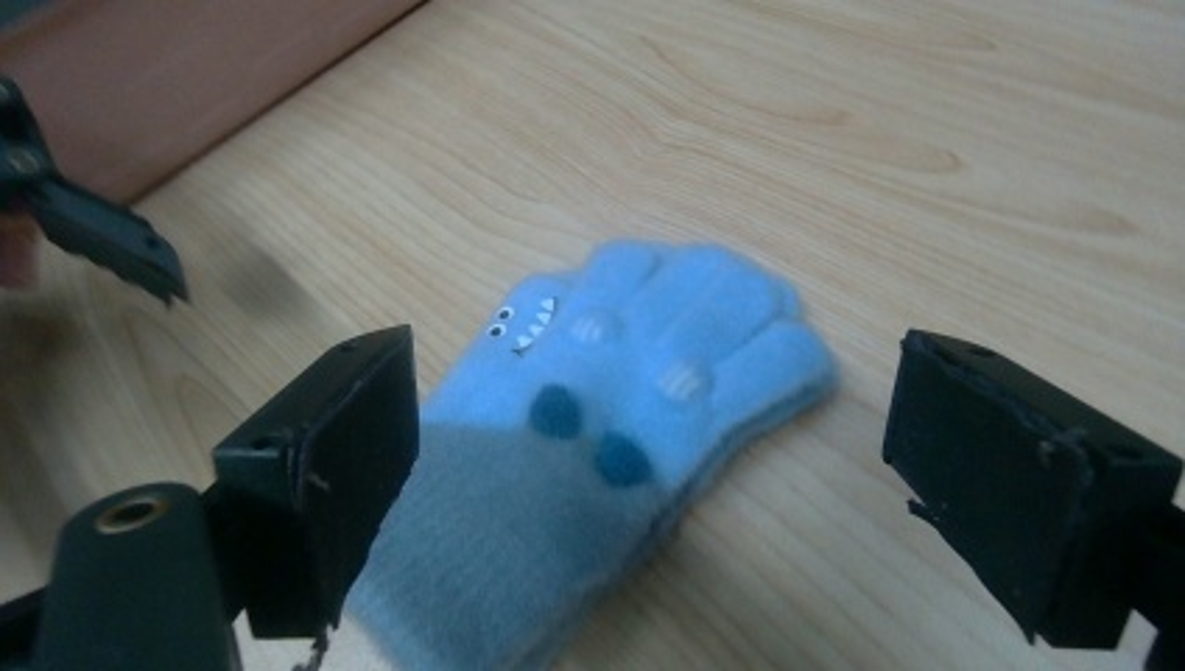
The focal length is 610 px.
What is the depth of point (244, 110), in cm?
27.2
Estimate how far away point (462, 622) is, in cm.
12.2
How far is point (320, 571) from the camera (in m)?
0.068
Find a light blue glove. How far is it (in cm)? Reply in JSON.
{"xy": [646, 356], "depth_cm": 16.7}
